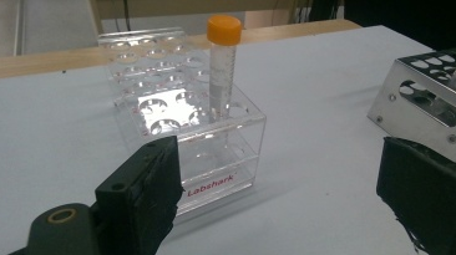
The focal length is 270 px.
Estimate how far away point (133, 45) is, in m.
0.234
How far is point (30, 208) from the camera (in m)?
0.188
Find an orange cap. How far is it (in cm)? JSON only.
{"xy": [224, 26], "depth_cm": 15.5}
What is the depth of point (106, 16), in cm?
129.5
